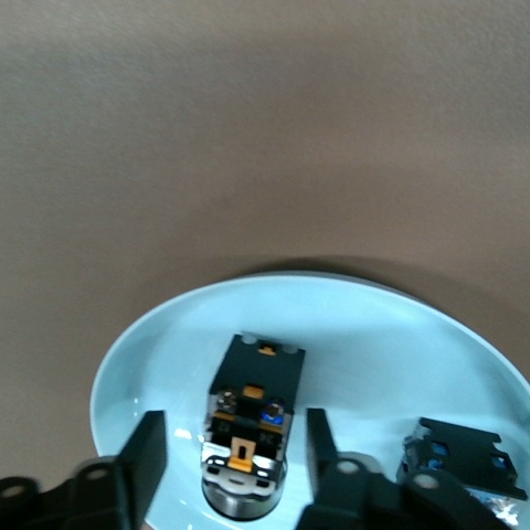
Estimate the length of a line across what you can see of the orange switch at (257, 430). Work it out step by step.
Actual span ≈ 2.7 cm
Edges: (205, 422), (288, 435)
Apparent span = √((288 − 205)² + (435 − 422)²) = 84 px
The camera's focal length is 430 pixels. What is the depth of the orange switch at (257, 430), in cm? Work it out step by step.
Distance from the camera = focal length × actual span / apparent span = 430 × 2.7 / 84 = 13.8 cm
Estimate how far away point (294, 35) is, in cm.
11.9
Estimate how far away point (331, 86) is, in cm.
12.3
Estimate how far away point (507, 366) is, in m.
0.136
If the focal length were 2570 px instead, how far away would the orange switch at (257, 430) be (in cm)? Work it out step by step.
Distance from the camera = focal length × actual span / apparent span = 2570 × 2.7 / 84 = 82.6 cm
